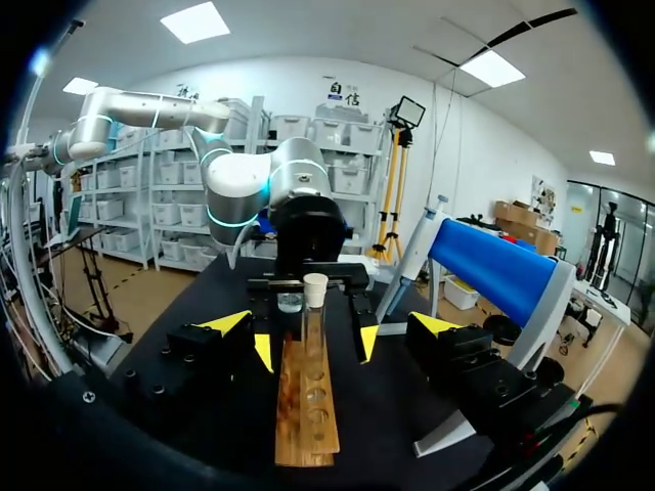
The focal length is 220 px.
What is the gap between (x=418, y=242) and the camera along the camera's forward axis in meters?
0.32

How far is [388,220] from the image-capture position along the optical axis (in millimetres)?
2313

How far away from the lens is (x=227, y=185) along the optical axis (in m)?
0.29

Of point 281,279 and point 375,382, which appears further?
point 375,382

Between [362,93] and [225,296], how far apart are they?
98.96 inches

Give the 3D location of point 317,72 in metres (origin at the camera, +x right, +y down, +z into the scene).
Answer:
(-0.166, -1.952, 1.964)

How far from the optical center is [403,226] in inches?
100.06

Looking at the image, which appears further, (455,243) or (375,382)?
(375,382)

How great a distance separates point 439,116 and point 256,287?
299.0 cm

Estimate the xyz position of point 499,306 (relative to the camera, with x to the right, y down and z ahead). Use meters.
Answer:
(0.182, 0.073, 0.173)

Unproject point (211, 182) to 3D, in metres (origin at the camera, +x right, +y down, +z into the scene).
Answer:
(-0.186, -0.088, 0.288)

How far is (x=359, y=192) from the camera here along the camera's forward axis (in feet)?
6.02

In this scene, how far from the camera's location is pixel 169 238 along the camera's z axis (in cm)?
199.1

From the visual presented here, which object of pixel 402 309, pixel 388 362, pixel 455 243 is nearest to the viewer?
pixel 455 243

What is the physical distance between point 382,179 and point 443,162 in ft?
4.09

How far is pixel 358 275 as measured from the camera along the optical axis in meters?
0.23

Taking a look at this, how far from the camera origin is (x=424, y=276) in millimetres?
2566

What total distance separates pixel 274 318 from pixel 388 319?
266 mm

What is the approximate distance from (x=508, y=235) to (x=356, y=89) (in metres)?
2.30

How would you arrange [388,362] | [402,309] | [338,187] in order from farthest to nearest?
[338,187]
[402,309]
[388,362]

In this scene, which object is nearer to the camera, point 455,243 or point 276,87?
point 455,243

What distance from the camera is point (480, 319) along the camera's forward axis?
65.67 inches

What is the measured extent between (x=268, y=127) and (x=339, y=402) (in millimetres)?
2370
